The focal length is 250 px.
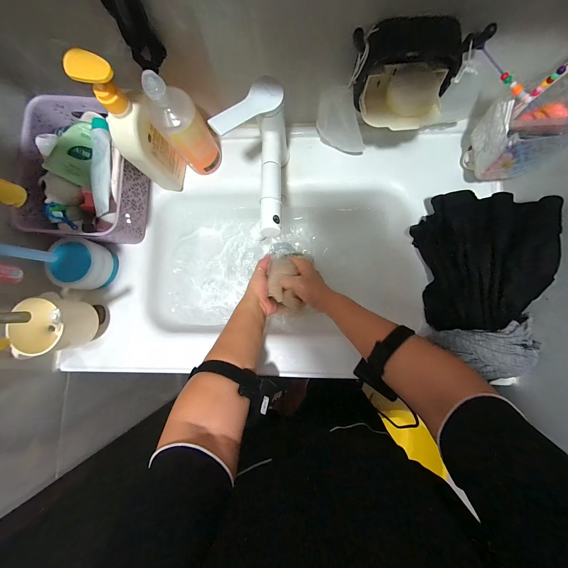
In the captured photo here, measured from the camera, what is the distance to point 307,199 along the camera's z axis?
0.528 m

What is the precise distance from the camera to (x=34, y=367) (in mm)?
425

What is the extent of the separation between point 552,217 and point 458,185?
0.164m

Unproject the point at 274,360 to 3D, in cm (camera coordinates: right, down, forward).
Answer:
(-1.8, 14.1, 46.1)

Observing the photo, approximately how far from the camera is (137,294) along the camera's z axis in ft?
1.629

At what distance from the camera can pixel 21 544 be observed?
412 millimetres

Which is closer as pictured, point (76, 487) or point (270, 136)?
point (270, 136)

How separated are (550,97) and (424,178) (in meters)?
0.180

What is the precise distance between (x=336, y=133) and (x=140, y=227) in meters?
0.402

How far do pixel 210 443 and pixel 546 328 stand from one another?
1.605 feet

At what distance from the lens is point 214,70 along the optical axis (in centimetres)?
42.9

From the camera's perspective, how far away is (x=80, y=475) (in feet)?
1.672

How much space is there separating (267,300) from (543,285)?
41.2cm

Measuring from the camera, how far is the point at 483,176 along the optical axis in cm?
41.5

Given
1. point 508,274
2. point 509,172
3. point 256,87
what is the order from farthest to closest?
point 509,172
point 508,274
point 256,87

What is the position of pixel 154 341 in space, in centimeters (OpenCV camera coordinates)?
(-25.5, 11.4, 49.4)

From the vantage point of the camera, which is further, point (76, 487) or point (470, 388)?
point (76, 487)

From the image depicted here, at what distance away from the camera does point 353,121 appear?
0.411 metres

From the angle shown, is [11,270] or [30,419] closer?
[11,270]

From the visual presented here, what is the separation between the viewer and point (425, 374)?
0.959 feet

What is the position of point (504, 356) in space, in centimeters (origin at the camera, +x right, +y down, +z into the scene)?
(31.9, 10.5, 36.3)

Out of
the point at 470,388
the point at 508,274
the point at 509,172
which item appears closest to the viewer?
the point at 470,388

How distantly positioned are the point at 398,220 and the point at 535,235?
19.9 cm
